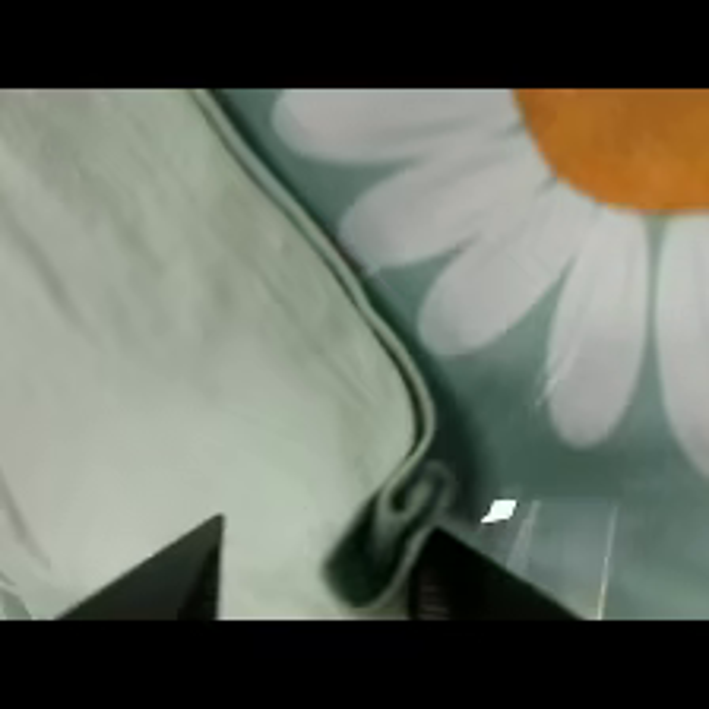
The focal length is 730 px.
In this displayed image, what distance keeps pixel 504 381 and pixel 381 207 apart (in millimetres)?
39

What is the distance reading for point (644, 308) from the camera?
0.118 meters

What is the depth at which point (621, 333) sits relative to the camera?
118 millimetres

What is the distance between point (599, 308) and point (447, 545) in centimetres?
7.1

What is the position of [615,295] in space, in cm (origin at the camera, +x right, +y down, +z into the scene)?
(5.0, -1.6, 11.9)

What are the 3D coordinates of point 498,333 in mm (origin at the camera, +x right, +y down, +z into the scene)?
(34, -11, 130)

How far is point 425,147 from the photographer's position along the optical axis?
0.404ft

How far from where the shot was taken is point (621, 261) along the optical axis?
115 mm

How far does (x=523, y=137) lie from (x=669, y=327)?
0.125 feet

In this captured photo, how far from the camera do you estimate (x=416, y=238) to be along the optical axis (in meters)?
0.129

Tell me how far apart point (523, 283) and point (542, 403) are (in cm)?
2.4

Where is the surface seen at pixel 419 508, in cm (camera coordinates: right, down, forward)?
(2.5, 2.6, 16.4)

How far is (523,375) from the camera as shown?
5.18 inches

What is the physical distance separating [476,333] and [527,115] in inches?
1.51

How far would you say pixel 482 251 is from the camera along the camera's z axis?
0.415ft

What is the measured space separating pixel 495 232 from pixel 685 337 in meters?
0.035

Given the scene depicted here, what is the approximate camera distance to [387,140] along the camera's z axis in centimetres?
12.7

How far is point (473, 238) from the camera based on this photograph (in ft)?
0.423
